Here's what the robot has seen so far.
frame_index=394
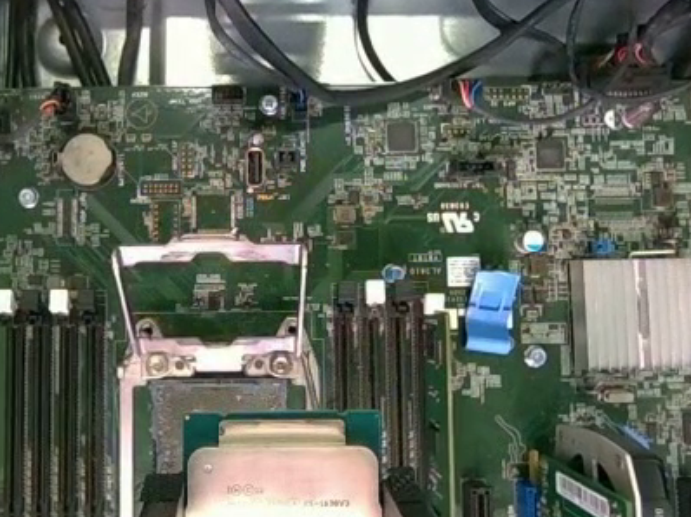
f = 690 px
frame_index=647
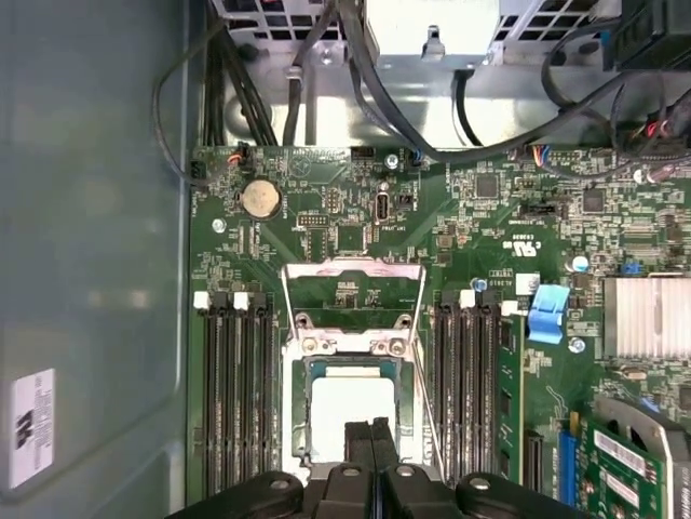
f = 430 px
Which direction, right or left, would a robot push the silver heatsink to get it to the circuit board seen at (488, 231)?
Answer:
left
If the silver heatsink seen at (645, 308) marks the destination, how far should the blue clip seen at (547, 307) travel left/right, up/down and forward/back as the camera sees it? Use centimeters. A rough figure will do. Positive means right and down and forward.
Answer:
5, 0, -1
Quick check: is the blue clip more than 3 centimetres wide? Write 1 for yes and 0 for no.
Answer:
0
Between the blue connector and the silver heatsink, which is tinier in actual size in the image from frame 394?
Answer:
blue connector
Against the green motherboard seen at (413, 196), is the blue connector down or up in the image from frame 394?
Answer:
down
